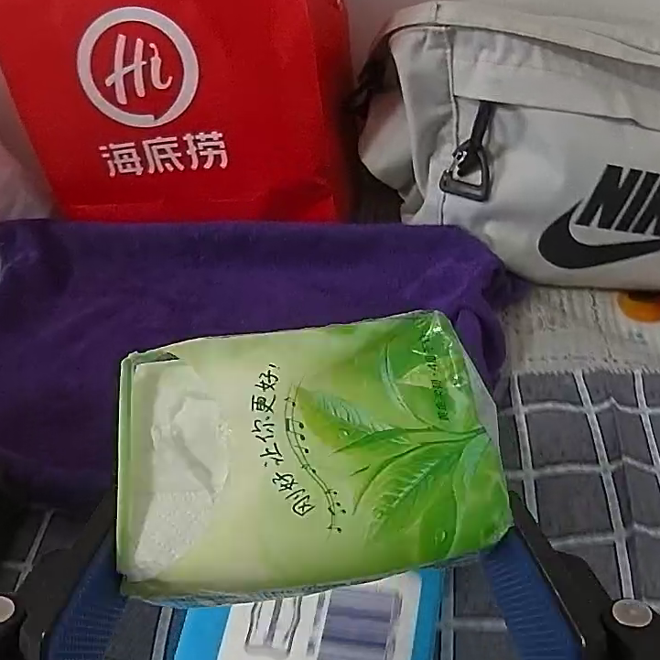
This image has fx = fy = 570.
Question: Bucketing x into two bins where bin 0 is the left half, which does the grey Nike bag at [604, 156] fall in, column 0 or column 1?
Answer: Column 1.

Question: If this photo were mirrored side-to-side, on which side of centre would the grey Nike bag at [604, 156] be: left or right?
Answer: Left.

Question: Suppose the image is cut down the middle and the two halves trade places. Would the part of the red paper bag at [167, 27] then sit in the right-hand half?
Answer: Yes.

